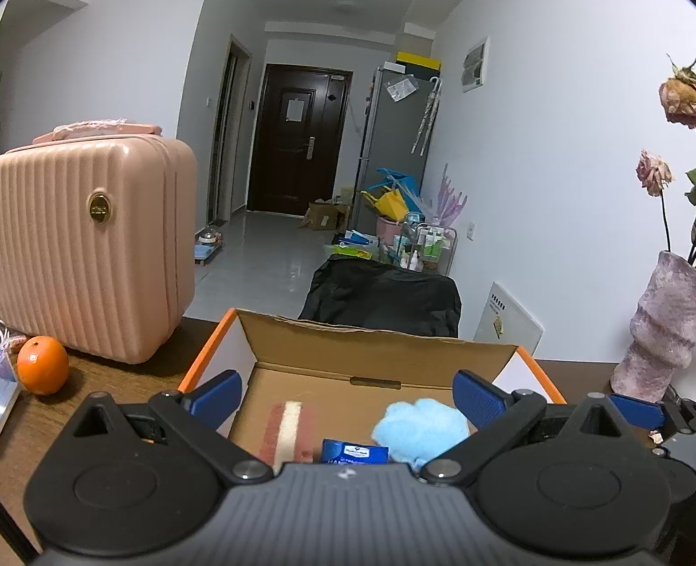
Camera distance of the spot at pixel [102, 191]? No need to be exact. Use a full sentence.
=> Along the camera's viewing axis, the spot at pixel [102, 191] is 0.22 m out.
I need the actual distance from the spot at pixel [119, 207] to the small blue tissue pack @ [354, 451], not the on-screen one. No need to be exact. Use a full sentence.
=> The Euclidean distance from the spot at pixel [119, 207] to the small blue tissue pack @ [354, 451] measures 0.28 m.
